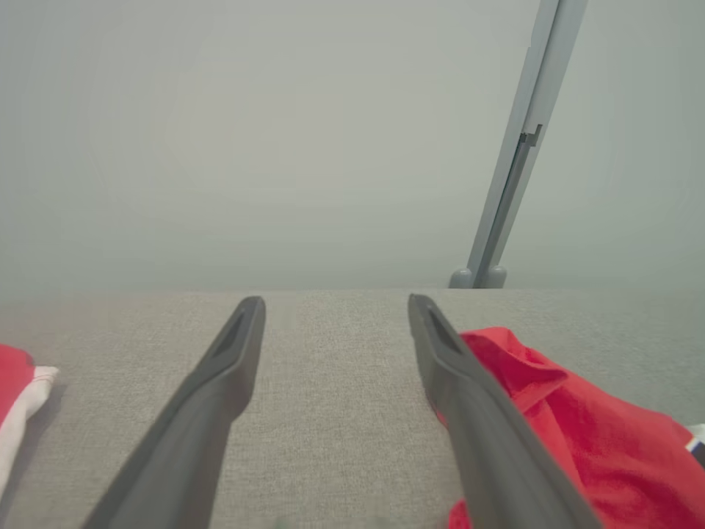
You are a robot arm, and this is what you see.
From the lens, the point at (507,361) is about 8 inches away.
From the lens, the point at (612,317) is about 14 inches away.
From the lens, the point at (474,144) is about 23 inches away.
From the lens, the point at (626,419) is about 7 inches away.
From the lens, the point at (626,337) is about 13 inches away.
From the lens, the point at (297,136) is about 21 inches away.
